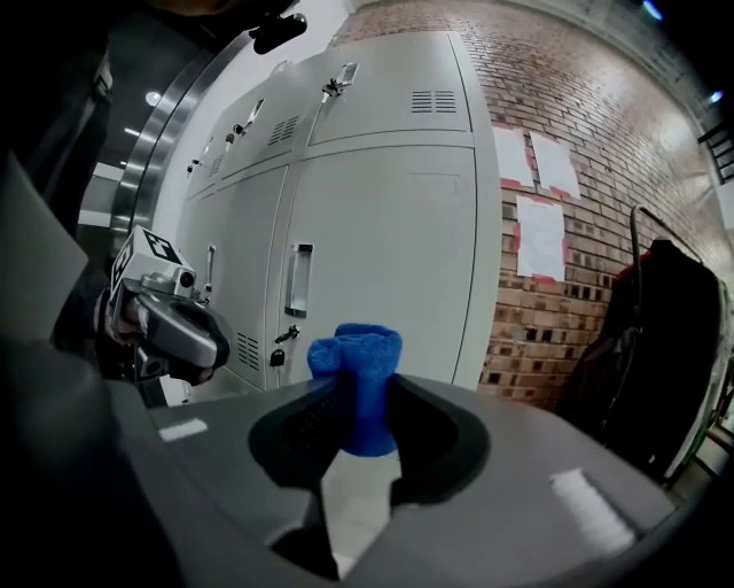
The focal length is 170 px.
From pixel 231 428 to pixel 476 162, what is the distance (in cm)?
30.5

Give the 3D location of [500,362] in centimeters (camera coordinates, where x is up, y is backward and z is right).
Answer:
(-26.1, -52.1, 48.1)

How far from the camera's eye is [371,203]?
20.9 cm

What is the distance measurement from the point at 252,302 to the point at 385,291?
0.783ft

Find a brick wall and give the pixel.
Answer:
(595, 230)

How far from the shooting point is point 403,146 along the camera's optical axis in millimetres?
195

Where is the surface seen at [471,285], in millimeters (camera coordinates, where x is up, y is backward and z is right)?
(6, -176, 114)

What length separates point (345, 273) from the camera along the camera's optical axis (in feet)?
0.725

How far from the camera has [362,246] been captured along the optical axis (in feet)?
0.700

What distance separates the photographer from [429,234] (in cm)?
18.9

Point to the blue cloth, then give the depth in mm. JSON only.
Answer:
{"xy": [361, 368], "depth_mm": 99}

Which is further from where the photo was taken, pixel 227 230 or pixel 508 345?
pixel 508 345

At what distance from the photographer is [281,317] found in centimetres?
25.5

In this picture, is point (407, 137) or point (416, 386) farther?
point (407, 137)

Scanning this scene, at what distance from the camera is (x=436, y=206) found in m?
0.186

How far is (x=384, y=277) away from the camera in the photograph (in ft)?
0.675

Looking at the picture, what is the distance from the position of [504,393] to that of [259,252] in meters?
0.878

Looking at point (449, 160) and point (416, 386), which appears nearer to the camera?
point (416, 386)

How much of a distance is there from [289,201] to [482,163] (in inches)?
11.18
